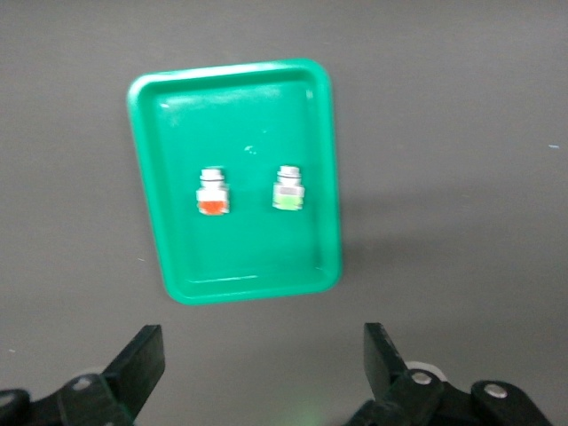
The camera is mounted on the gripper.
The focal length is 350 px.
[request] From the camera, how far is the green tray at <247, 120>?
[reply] 482 mm
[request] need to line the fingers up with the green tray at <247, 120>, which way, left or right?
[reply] left
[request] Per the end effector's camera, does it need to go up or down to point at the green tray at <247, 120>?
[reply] up
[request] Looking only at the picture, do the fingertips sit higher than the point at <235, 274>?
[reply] no
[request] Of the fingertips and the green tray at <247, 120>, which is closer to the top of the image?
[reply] the green tray at <247, 120>
